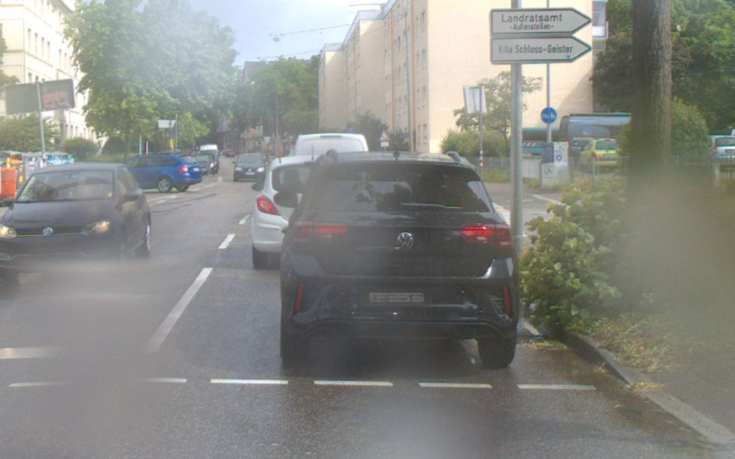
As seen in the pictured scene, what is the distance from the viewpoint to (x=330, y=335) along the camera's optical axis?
26.1ft

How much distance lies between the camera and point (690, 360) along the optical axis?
26.8ft

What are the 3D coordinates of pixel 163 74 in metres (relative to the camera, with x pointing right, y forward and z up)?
(-11.64, 63.50, 8.46)

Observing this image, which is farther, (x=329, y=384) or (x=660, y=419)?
(x=660, y=419)

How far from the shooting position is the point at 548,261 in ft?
33.1

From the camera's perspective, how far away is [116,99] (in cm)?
6377

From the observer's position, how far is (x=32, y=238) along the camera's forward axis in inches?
566

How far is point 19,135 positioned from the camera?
202 feet

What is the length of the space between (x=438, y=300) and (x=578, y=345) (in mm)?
2070

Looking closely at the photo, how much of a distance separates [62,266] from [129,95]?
164ft

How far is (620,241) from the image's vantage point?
9901mm

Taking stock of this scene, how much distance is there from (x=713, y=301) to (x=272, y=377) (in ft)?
13.1

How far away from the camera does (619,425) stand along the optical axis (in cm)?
974

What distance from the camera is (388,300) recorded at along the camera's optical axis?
312 inches

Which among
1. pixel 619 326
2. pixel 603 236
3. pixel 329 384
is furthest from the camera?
pixel 603 236

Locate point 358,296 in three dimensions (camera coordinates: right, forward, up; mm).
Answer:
(-66, 7939, -446)

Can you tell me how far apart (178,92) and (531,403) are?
2382 inches

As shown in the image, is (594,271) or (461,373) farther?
(594,271)

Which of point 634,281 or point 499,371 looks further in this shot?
point 634,281

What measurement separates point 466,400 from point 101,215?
26.8 feet

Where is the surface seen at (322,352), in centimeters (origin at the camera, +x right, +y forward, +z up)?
(-32, 796, -82)

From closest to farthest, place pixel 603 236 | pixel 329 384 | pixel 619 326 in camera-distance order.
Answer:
pixel 329 384 → pixel 619 326 → pixel 603 236

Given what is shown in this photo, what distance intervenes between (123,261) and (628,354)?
7.95m
